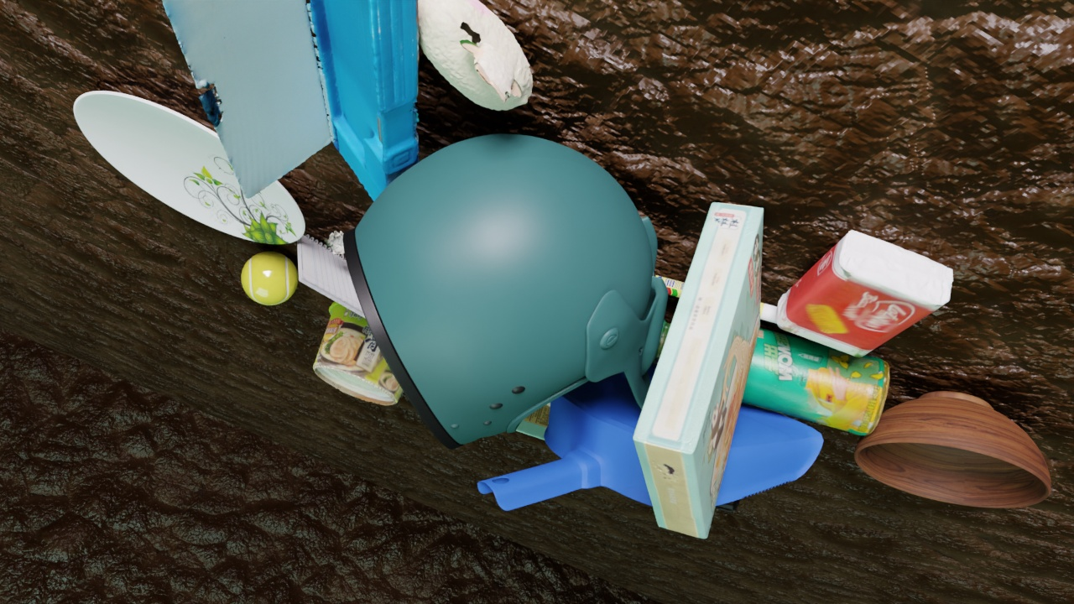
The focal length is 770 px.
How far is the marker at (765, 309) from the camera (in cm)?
64.7
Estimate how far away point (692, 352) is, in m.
0.521
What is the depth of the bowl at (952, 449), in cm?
66.7
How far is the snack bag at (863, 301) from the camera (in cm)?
55.6
